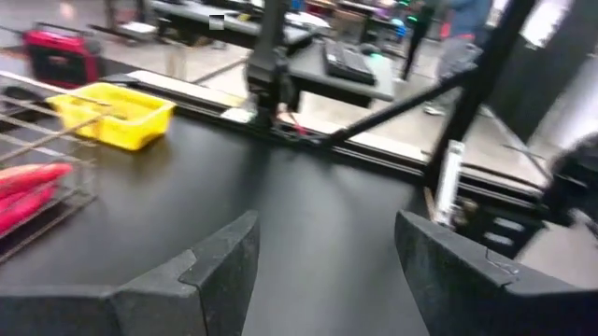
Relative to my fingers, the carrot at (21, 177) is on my left.
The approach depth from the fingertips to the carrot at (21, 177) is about 0.212 m.
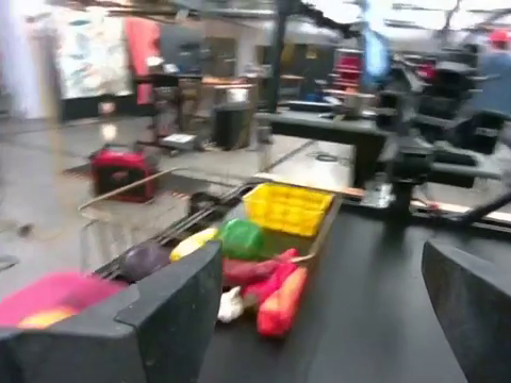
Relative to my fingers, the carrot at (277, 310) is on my left.
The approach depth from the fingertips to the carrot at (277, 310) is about 0.231 m.
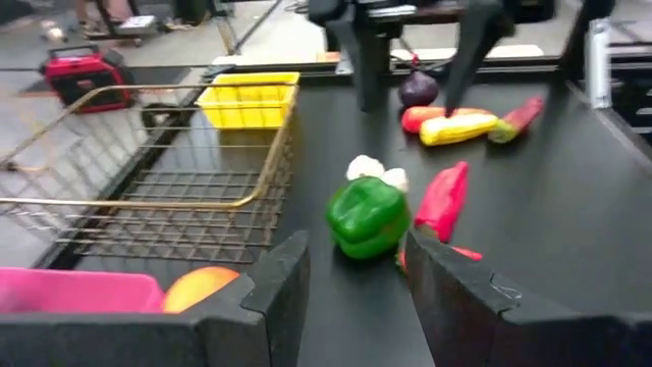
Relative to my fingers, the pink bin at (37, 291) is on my left.
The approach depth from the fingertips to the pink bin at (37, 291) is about 0.161 m.
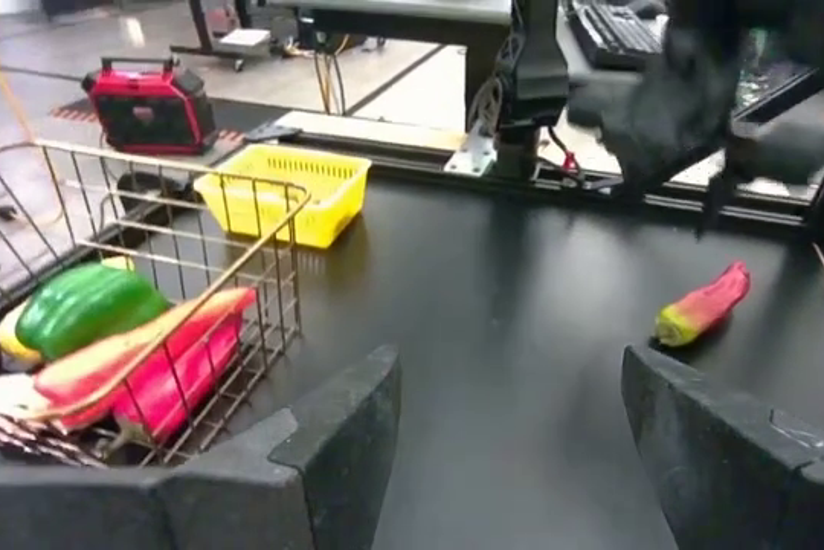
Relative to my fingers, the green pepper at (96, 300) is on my left.
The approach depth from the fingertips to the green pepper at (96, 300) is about 0.218 m.
